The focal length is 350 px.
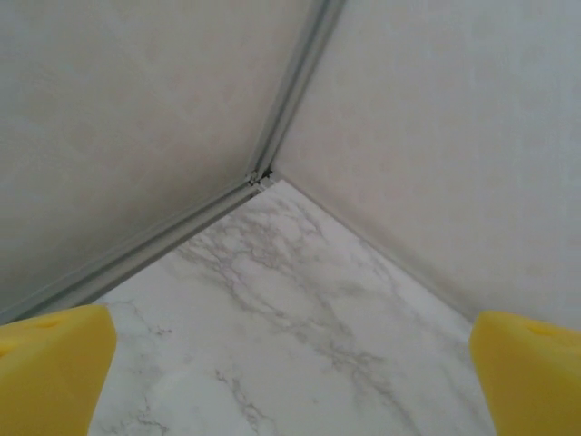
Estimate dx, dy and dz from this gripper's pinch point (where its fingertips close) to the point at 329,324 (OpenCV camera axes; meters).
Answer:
(0.052, 0.108, 0.359)

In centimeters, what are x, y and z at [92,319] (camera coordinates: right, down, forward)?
(-4.8, 2.5, 8.6)

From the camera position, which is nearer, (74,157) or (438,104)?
(74,157)

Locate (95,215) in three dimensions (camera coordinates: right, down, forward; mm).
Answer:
(-212, -2, 386)

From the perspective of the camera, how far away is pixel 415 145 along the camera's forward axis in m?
0.511

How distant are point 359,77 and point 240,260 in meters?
0.312

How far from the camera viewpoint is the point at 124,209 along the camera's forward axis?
422 mm

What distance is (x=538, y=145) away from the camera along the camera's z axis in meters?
0.428

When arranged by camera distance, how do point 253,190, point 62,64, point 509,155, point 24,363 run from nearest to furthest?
1. point 24,363
2. point 62,64
3. point 509,155
4. point 253,190

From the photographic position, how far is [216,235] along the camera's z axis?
1.591 feet

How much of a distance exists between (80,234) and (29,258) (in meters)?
0.053

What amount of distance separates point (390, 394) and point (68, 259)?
400 mm

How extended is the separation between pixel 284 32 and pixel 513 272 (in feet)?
1.527

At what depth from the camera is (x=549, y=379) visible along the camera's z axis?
0.067 metres

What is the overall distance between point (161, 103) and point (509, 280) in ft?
1.730

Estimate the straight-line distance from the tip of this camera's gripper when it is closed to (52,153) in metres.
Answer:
0.288

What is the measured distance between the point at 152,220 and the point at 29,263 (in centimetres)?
15.8

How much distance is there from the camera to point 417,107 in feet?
1.599

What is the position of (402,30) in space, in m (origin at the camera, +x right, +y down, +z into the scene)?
(0.148, -0.243, 0.456)

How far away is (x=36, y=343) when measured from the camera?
70 mm

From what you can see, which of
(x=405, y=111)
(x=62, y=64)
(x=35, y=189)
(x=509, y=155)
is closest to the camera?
(x=62, y=64)

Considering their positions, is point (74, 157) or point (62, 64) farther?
point (74, 157)

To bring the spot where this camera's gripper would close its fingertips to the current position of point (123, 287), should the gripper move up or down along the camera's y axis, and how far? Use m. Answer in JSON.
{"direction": "down", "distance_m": 0.047}

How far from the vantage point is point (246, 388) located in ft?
1.185

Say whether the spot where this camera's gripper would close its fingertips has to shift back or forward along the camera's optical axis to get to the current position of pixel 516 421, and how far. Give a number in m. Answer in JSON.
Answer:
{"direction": "back", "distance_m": 0.019}

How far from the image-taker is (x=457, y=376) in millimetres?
473

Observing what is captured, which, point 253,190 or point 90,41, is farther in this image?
point 253,190
